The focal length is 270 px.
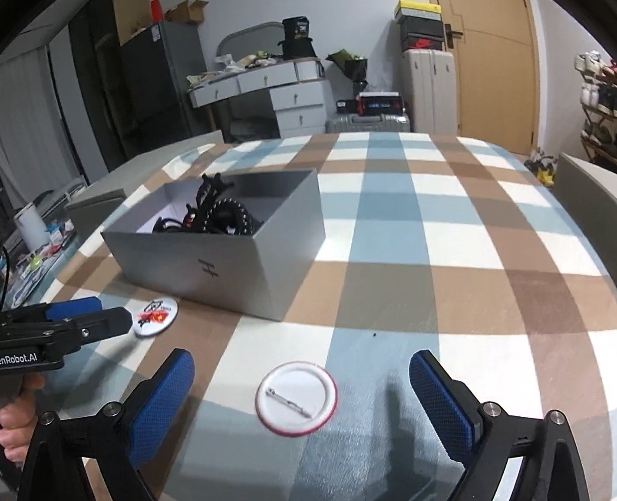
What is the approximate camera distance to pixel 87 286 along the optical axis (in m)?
0.246

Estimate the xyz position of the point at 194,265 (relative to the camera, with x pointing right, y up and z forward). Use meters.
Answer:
(-0.073, -0.008, 0.162)

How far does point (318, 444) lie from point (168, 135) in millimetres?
2275

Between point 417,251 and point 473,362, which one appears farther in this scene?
point 417,251

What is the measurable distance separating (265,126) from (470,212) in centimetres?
191.5

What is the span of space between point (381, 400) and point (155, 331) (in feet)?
0.515

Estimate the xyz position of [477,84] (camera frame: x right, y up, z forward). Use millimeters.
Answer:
(1299, 1325, 1470)

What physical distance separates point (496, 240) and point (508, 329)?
3.97 inches

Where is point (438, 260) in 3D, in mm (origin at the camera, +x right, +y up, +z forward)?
(100, -6, 189)

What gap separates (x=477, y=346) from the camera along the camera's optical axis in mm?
125

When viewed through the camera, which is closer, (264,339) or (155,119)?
(264,339)

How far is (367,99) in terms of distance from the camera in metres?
1.251

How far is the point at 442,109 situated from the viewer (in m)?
1.298

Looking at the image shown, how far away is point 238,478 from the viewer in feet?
0.288

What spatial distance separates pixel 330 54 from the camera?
4.920ft

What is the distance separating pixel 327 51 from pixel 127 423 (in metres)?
2.237

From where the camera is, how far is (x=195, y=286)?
7.02 inches

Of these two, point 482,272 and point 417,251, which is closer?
point 482,272

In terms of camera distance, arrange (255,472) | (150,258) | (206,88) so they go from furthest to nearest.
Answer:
(206,88)
(150,258)
(255,472)

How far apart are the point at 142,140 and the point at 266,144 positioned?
2.091 meters

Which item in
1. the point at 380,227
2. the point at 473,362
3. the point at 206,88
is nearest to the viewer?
the point at 473,362

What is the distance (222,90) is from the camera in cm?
154.4

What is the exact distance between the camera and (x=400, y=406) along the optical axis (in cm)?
10.9
